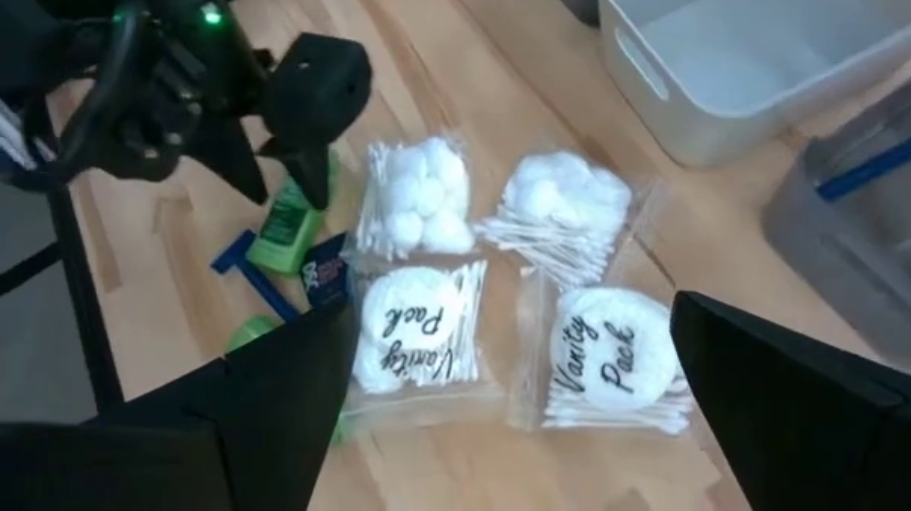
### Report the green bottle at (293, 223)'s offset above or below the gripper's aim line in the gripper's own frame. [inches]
Go 2.3in down.

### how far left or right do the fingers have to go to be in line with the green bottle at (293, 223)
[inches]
5.7in left, approximately.

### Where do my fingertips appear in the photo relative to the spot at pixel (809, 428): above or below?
The fingertips appear above the spot at pixel (809, 428) in the photo.

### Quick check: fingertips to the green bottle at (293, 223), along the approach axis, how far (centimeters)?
23.6cm along the approach axis.

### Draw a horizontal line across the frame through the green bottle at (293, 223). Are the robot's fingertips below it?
Yes.

